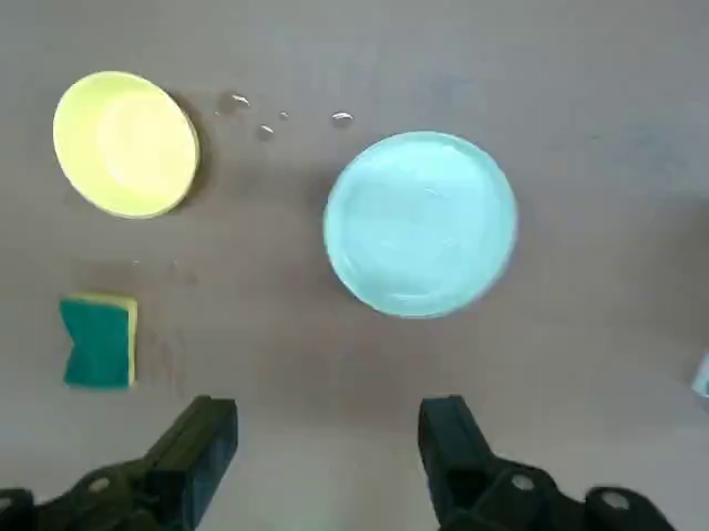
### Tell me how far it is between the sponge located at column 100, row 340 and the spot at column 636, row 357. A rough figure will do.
~0.59 m

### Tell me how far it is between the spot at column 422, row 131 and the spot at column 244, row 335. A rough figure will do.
~0.28 m

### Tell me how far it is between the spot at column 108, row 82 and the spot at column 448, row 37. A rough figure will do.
~0.29 m

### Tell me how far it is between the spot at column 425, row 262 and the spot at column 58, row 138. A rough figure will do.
~0.35 m

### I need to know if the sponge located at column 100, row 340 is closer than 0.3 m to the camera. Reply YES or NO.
NO

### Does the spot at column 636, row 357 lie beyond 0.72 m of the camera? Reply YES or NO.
NO

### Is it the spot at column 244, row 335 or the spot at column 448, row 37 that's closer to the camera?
the spot at column 448, row 37

